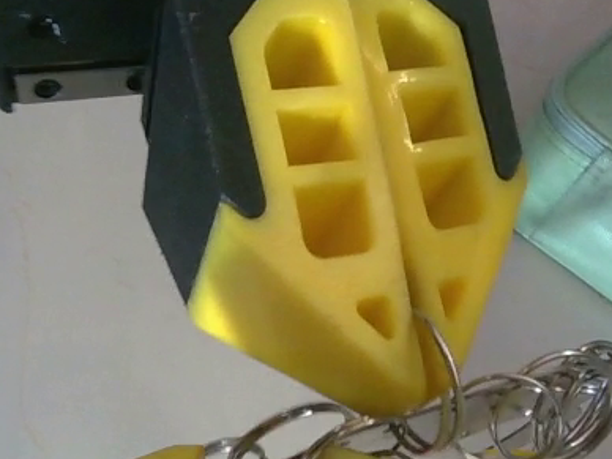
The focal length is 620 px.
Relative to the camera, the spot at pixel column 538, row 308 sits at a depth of 39.8 centimeters.
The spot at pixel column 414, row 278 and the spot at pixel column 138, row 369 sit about 25.1 centimeters from each other.
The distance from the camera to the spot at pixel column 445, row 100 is 9.9 centimeters.
